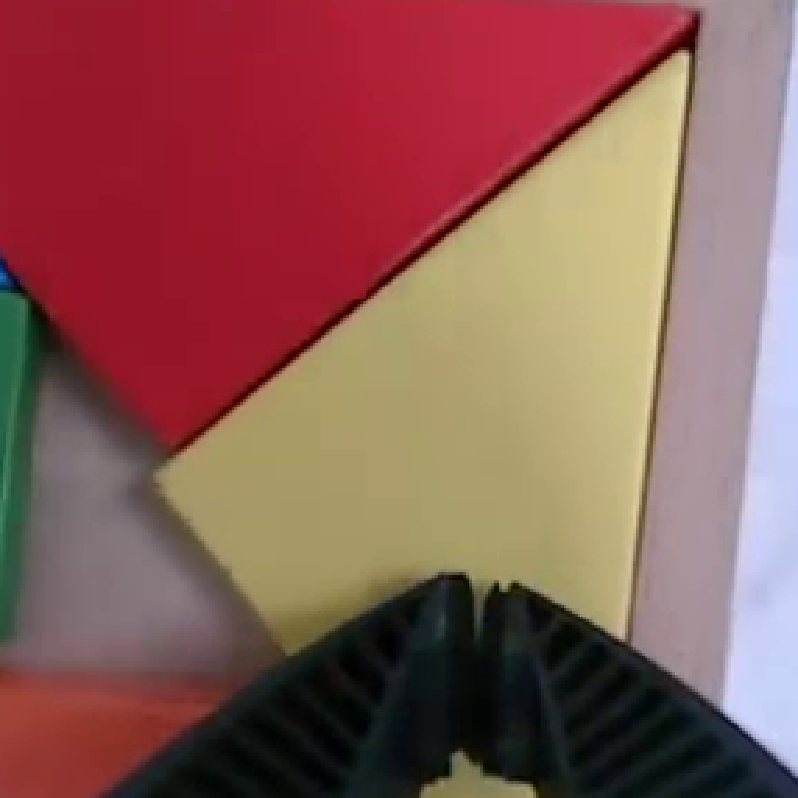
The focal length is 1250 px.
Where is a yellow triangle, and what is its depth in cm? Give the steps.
Pixel: (475, 392)
Endpoints: (416, 263), (634, 532)
Span in pixels = sqrt((634 - 416)^2 + (532 - 263)^2) = 346 px
Physical span ≈ 3.5 cm
Depth = focal length * physical span / span in pixels = 1250 * 3.5 / 346 = 12.6 cm
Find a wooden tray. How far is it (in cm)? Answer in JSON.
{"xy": [751, 263], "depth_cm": 12.8}
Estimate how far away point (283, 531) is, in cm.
12.6
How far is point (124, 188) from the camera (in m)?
0.12
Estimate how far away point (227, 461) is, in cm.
12.6
